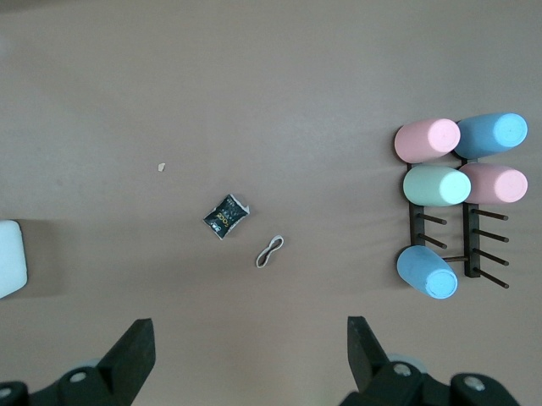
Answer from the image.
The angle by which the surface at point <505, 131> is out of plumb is 76 deg.
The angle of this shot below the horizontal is 83 deg.
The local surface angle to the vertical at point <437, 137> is 82 deg.
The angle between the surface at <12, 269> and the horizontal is 88 deg.
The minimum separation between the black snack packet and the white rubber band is 7 cm.
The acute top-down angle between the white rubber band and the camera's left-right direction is 49 deg.
